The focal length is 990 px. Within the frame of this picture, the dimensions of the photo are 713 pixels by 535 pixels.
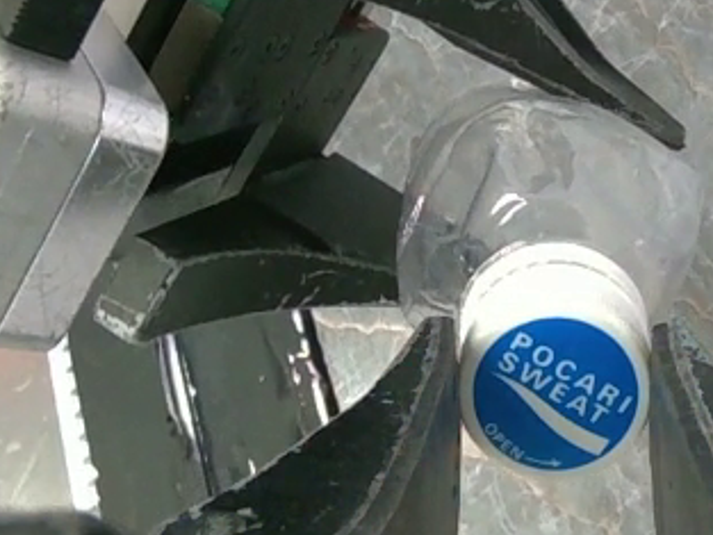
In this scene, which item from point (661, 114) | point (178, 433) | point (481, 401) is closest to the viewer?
point (481, 401)

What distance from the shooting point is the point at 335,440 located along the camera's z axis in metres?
0.099

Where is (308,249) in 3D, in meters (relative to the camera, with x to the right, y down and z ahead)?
(-0.009, -0.004, 0.221)

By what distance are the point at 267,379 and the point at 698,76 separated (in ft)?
0.745

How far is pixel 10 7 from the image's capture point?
129 mm

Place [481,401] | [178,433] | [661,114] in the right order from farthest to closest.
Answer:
[178,433], [661,114], [481,401]

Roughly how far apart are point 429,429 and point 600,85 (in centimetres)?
13.9

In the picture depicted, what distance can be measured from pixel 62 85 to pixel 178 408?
1.135 feet

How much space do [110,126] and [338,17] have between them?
0.097m

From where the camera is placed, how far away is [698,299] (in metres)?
0.370

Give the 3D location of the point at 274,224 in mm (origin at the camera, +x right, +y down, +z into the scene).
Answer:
(-17, -10, 224)

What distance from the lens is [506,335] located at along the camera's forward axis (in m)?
0.136

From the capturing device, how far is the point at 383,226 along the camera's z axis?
25.0 centimetres

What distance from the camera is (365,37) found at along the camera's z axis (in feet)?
0.817

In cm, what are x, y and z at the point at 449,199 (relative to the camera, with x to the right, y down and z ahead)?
(1.9, -1.4, 20.0)

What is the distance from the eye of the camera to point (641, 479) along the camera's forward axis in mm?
366

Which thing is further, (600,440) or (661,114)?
(661,114)

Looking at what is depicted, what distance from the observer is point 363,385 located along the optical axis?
0.429 m

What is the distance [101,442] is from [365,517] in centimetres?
41.9

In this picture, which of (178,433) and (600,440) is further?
(178,433)

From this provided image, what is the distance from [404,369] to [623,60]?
32.2 cm

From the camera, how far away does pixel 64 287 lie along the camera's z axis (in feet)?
0.476
